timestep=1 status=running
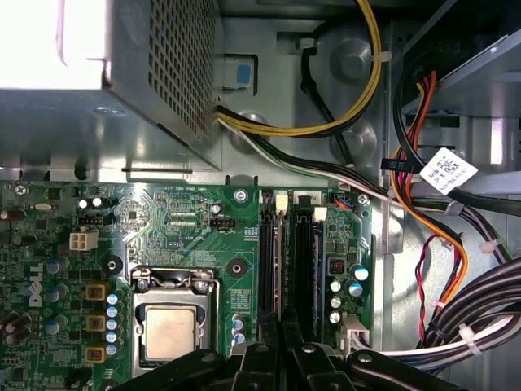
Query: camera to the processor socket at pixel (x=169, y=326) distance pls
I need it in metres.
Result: 0.185 m
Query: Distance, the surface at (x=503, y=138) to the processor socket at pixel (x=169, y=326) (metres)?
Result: 0.231 m
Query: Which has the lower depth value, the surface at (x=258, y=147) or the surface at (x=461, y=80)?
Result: the surface at (x=461, y=80)
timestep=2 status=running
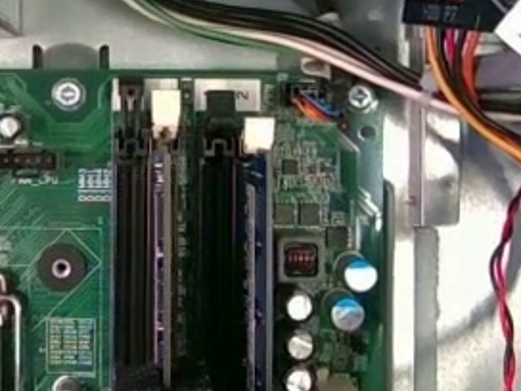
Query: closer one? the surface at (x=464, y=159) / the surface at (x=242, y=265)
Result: the surface at (x=242, y=265)
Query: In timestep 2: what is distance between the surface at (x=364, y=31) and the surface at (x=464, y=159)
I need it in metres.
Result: 0.043 m
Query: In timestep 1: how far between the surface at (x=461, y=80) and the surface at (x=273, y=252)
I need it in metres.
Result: 0.122 m
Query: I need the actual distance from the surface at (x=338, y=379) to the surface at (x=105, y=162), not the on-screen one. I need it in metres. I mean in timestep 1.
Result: 0.144 m
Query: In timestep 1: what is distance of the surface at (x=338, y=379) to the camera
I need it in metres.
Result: 0.084 m
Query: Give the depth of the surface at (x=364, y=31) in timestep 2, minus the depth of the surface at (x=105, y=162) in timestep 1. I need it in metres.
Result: 0.031 m
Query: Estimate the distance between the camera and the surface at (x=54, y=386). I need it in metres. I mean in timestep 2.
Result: 0.186 m
